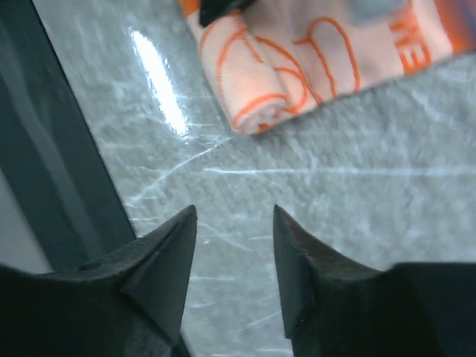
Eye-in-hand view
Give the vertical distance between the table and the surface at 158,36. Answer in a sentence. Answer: Its height is 0 inches.
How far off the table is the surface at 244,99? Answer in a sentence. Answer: It's 3 inches up.
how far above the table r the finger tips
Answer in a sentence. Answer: The tips are 7 inches up.
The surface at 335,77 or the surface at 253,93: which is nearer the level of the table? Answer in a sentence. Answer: It's the surface at 335,77.
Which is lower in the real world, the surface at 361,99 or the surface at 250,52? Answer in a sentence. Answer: It's the surface at 361,99.
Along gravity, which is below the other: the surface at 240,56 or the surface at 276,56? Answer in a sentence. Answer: It's the surface at 276,56.
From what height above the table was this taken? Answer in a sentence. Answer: It's 13 inches up.
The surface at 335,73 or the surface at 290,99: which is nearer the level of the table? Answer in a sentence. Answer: It's the surface at 335,73.
